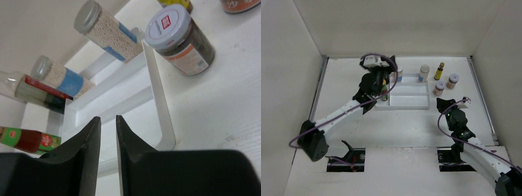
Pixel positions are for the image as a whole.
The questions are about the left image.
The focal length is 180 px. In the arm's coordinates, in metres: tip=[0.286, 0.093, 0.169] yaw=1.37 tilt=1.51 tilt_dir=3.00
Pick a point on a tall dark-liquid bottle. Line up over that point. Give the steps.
Tall dark-liquid bottle: at (21, 88)
Where the gripper would land: (195, 156)
Gap right in the image ≈ -0.303 m
Gap up in the image ≈ 0.199 m
Image right, in the arm's axes = (cos(yaw), sin(yaw)) = (cos(1.37), sin(1.37)) = (0.199, 0.980)
Image up, in the arm's axes = (-sin(yaw), cos(yaw)) = (-0.980, 0.199)
Move = gap right · image right + gap up · image up = -0.303 · (0.199, 0.980) + 0.199 · (-0.980, 0.199) = (-0.255, -0.257) m
New position = tip + move = (0.286, 0.093) + (-0.255, -0.257) = (0.031, -0.164) m
Distance to move = √((-0.255)² + (-0.257)²) = 0.362 m
Already lined up (within 0.02 m)? 0.362 ≥ 0.02, so no
